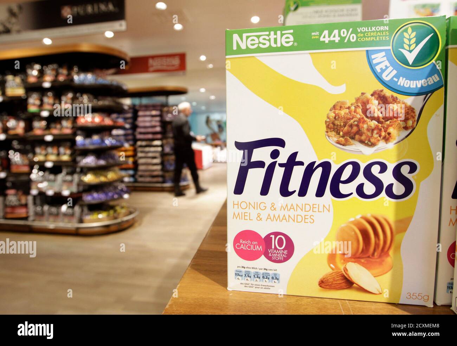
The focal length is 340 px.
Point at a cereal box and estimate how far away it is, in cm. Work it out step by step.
Position in the image: (335, 158)
Endpoints: (328, 295), (342, 24)
Apparent size = sqrt((342 - 328)^2 + (295 - 24)^2) = 271 px
Physical size: about 28.5 cm
Distance from the camera = focal length * physical size / apparent size = 340 * 28.5 / 271 = 35.8 cm
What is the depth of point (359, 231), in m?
0.358
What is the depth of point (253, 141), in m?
0.370
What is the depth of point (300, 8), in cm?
46.5
